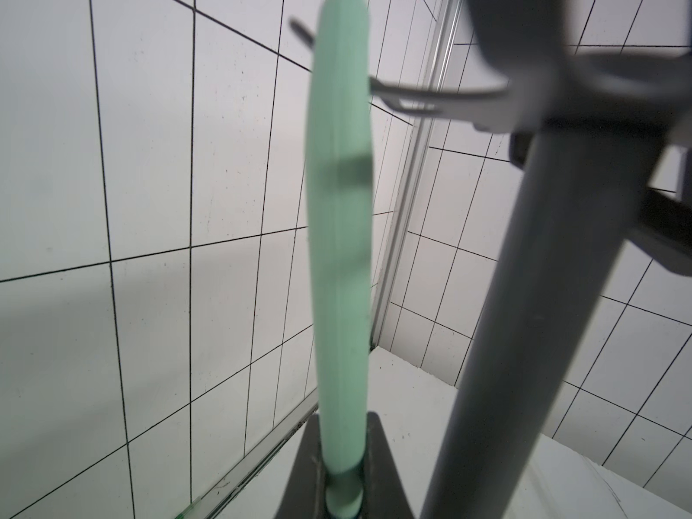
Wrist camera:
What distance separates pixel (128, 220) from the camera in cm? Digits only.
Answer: 20.6
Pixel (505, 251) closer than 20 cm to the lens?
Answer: yes
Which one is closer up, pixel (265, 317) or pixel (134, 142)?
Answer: pixel (134, 142)
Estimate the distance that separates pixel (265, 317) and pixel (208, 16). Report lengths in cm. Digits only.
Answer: 28.4
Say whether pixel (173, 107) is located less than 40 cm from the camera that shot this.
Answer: yes
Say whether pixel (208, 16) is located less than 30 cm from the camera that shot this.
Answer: yes
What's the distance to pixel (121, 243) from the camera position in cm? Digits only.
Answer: 20.7
